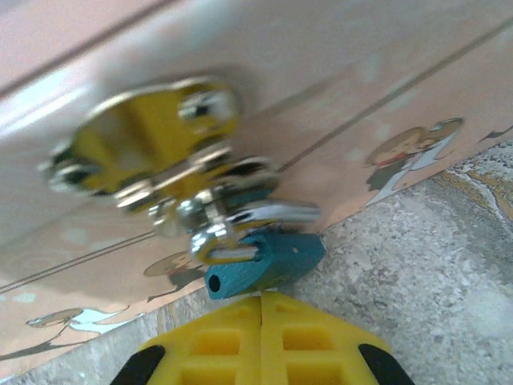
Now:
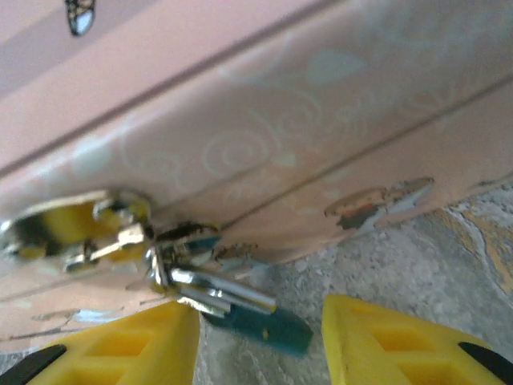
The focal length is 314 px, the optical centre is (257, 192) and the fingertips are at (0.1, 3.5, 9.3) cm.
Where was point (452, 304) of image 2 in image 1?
[478, 259]
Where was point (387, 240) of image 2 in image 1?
[402, 208]
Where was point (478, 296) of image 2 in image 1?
[500, 248]
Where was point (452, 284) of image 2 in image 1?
[473, 240]
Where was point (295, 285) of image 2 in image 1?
[317, 267]
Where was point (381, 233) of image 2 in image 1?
[395, 203]
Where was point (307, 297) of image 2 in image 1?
[332, 279]
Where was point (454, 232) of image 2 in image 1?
[465, 191]
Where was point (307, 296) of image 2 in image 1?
[332, 277]
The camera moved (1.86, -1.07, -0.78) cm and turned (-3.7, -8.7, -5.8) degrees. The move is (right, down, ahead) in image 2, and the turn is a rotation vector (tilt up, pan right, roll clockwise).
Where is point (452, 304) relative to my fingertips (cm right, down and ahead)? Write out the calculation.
Same point in image 1: (478, 259)
Lens distortion: small
Corrected for the turn = (478, 259) rotated by (3.7, 8.7, 5.8) degrees = (546, 272)
Shift in x = 546 - 452 = 94 px
Pixels from centre = 546 - 257 = 289 px
Depth = (focal length * move right - pixels from centre * move ahead) / shift = (314 * 1.86 - 289 * (-0.78)) / 94 = (584.04 - (-225.42)) / 94 = 809.46 / 94 = 8.6 cm
Right of the camera = (x - centre x) * depth / focal length = (452 - 257) * 8.6 / 314 = 5.3 cm
Down from the camera = (y - centre y) * depth / focal length = (304 - 192) * 8.6 / 314 = 3.1 cm
Offset = (right, down, depth) - fingertips = (5.3, 3.1, 8.6) - (0.1, 3.5, 9.3) = (5.2, -0.4, -0.7) cm
If I closed now, would that point be between the fingertips? no
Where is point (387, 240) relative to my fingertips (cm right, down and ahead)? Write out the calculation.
Same point in image 1: (402, 208)
Lens distortion: small
Corrected for the turn = (402, 208) rotated by (3.7, 8.7, 5.8) degrees = (463, 207)
Shift in x = 463 - 387 = 76 px
Pixels from centre = 463 - 257 = 206 px
Depth = (focal length * move right - pixels from centre * move ahead) / shift = (314 * 1.86 - 206 * (-0.78)) / 76 = (584.04 - (-160.68)) / 76 = 744.72 / 76 = 9.8 cm
Right of the camera = (x - centre x) * depth / focal length = (387 - 257) * 9.8 / 314 = 4.1 cm
Down from the camera = (y - centre y) * depth / focal length = (240 - 192) * 9.8 / 314 = 1.5 cm
Offset = (right, down, depth) - fingertips = (4.1, 1.5, 9.8) - (0.1, 3.5, 9.3) = (4.0, -2.0, 0.5) cm
If I closed now, would that point be between the fingertips? maybe
